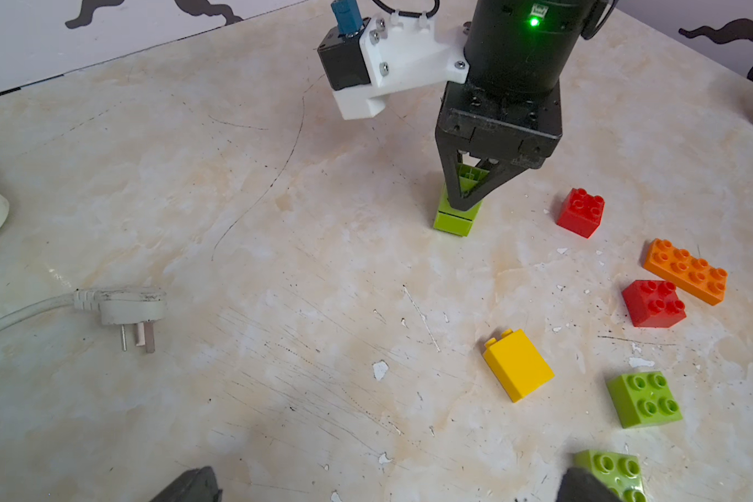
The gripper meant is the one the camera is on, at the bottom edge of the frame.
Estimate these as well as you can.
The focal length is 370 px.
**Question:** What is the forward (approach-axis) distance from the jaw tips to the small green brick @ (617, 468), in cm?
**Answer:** 9.3cm

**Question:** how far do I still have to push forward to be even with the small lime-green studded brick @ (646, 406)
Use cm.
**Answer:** 12.2cm

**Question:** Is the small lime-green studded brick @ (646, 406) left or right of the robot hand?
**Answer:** right

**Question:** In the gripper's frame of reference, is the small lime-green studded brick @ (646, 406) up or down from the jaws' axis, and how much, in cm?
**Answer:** down 9.4cm

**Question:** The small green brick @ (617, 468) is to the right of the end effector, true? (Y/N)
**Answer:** Y

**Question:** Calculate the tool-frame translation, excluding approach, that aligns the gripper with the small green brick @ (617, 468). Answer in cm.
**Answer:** right 14.8cm, down 11.3cm

